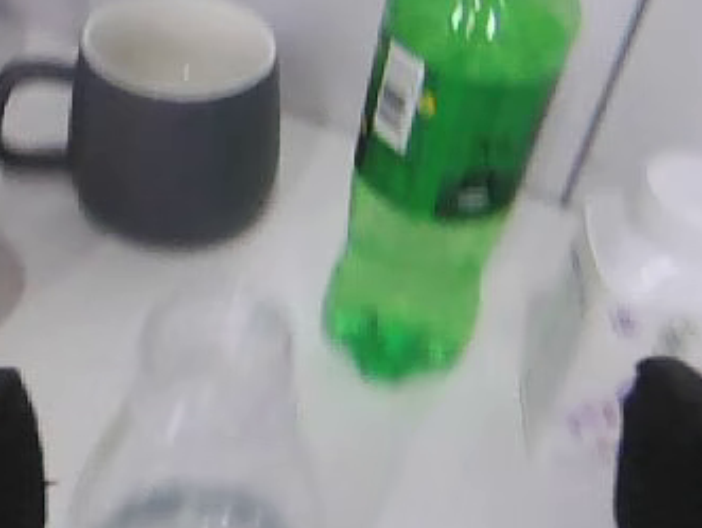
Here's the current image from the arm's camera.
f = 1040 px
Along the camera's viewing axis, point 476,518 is 37 centimeters out.
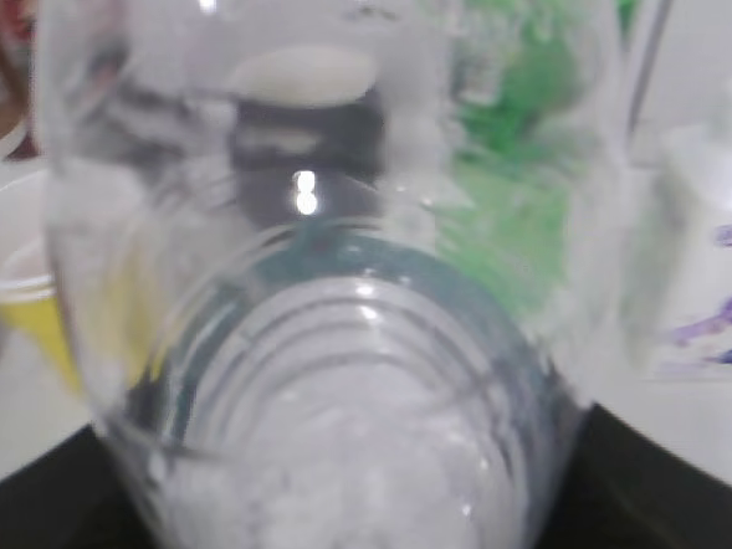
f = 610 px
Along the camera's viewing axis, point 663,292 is 24 centimeters out.
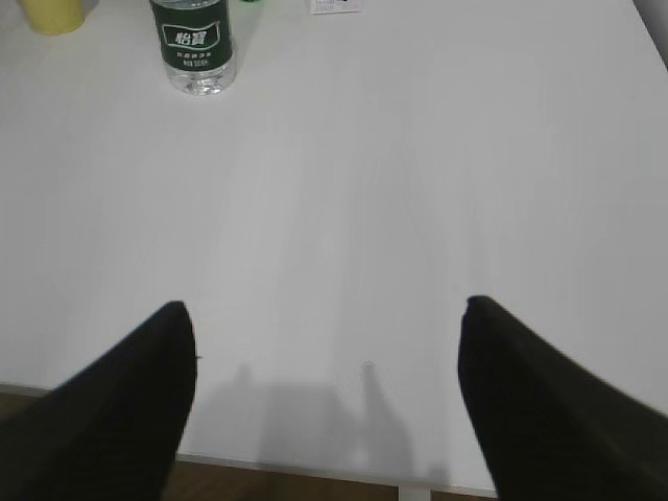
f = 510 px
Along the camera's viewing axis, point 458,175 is 39 centimeters out.
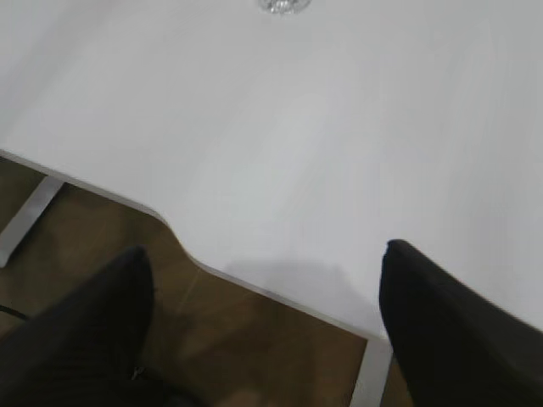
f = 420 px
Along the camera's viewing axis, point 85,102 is 36 centimeters out.
